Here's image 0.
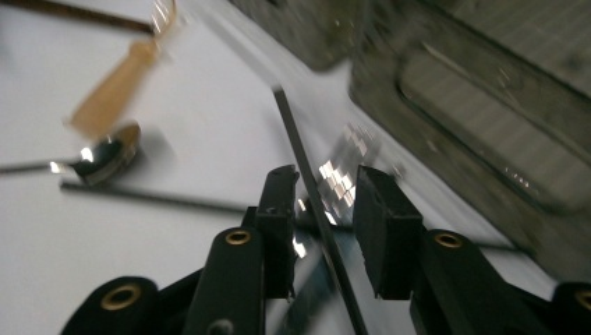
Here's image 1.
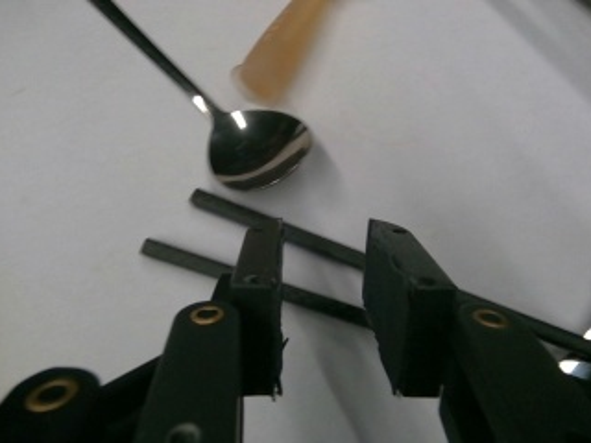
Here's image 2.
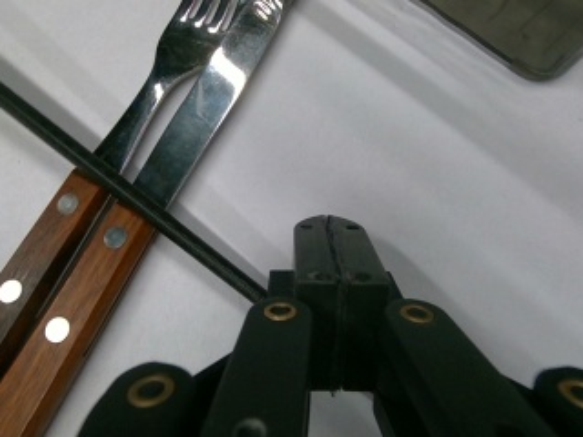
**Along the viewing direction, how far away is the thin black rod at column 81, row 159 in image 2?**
114mm

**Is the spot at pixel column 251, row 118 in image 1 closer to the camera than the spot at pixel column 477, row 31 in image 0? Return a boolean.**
false

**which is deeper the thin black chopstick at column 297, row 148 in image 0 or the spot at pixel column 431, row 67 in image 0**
the thin black chopstick at column 297, row 148 in image 0

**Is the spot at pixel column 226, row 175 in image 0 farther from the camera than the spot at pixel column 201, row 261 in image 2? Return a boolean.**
true

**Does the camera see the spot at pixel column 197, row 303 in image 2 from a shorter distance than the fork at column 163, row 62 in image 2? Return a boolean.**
true

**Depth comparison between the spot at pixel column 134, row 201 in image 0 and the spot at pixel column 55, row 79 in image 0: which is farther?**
the spot at pixel column 55, row 79 in image 0

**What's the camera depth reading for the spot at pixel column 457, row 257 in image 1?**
133mm

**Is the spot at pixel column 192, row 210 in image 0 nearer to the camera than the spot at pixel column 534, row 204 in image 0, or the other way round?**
the spot at pixel column 534, row 204 in image 0

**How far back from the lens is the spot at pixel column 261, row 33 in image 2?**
131mm

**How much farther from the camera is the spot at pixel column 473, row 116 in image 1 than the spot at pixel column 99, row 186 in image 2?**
43mm

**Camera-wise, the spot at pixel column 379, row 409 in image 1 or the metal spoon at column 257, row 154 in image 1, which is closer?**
the spot at pixel column 379, row 409 in image 1

